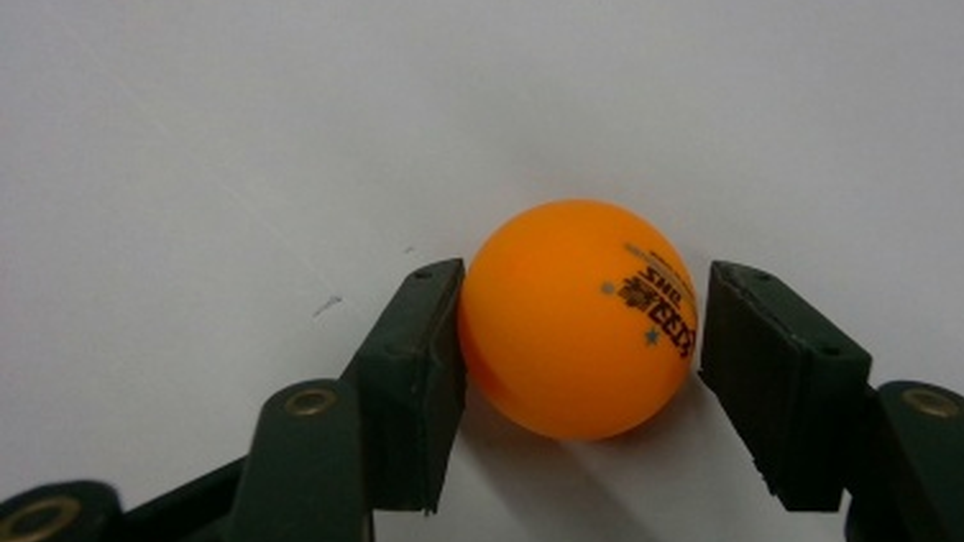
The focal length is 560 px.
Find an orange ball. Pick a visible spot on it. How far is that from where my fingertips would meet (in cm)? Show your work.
Where the fingertips would meet: at (585, 302), depth ≈ 11.2 cm
Orange ball: at (576, 302), depth ≈ 6.8 cm
Ahead = object depth - fingertip depth = 6.8 - 11.2 = -4.4 cm
Right of the fingertips ≈ -0.5 cm
Down from the fingertips ≈ -0.3 cm
Straight-line distance = √(ahead² + right² + down²) = √((-4.4)² + (-0.5)² + (-0.3)²) = 4.4 cm
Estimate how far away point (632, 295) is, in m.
0.069
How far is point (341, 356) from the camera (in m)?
0.109
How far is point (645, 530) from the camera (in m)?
0.105
